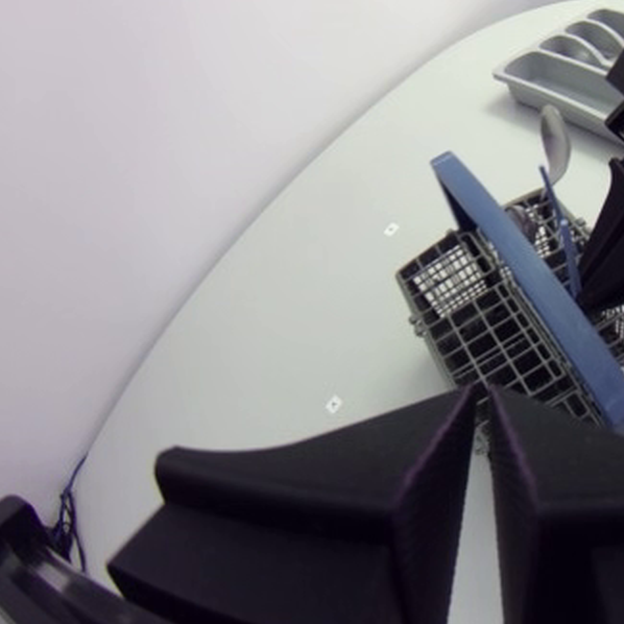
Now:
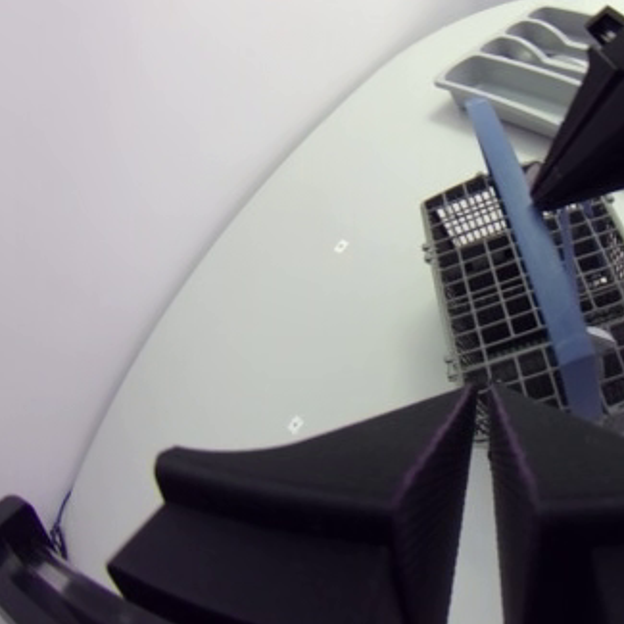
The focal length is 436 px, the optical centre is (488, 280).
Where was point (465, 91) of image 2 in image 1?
[523, 85]
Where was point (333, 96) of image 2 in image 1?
[386, 80]
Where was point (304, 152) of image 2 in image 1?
[355, 133]
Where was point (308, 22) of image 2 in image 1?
[367, 4]
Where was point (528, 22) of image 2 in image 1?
[587, 22]
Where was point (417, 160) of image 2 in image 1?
[472, 149]
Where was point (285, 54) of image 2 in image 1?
[342, 34]
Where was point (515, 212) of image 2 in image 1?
moved
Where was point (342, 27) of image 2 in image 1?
[400, 12]
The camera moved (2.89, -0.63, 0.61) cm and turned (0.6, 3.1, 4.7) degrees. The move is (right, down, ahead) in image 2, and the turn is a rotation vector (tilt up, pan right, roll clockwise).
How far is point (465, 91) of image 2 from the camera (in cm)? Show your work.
Match in image 1: (523, 85)
Lens distortion: too large to triangulate
Depth by eye ~ 56.3 cm
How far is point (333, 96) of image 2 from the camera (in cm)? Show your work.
Match in image 1: (386, 80)
Lens distortion: too large to triangulate
Depth by eye ~ 73.4 cm
